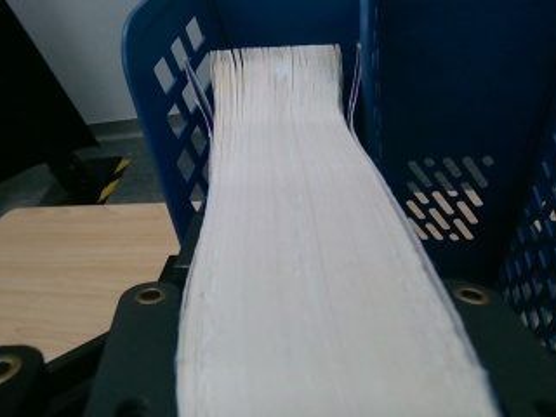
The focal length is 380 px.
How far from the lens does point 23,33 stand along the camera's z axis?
1.229m

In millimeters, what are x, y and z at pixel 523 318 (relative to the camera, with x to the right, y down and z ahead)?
(148, 67, 235)

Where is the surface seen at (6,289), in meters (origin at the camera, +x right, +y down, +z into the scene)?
(-0.334, 0.099, 0.437)

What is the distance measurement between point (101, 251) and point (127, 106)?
1.383 m

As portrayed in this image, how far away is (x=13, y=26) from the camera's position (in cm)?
119.2

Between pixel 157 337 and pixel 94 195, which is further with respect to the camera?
pixel 94 195

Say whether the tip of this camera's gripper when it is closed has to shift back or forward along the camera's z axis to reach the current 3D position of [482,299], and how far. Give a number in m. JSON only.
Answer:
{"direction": "back", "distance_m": 0.039}

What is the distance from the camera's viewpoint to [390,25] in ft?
0.601

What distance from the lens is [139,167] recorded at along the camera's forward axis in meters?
1.553

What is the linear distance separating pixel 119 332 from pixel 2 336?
44.7 centimetres

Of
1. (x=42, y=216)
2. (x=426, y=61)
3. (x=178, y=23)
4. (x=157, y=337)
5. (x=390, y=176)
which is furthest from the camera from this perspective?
(x=42, y=216)

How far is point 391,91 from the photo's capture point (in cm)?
21.0

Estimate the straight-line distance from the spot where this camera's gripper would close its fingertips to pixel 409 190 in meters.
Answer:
0.176

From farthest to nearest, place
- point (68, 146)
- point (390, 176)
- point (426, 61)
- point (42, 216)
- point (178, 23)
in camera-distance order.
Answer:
point (68, 146) → point (42, 216) → point (390, 176) → point (426, 61) → point (178, 23)

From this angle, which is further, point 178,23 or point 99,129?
point 99,129

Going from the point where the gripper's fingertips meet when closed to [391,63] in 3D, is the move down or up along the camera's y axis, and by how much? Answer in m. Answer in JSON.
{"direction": "up", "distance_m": 0.083}

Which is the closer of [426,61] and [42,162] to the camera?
[426,61]

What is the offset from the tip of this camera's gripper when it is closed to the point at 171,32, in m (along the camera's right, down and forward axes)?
(-0.047, -0.084, 0.045)

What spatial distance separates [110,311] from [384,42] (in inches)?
14.00

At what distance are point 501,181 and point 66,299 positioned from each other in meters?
0.427

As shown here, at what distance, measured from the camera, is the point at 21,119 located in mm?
1300

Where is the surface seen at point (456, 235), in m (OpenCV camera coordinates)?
(0.133, 0.020, 0.290)

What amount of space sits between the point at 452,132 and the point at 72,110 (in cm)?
158.9

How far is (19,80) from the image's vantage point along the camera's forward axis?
1240 millimetres

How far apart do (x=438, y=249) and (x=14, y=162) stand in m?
1.707

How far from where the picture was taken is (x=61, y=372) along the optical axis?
0.207 ft

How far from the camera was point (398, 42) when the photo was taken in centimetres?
18.9
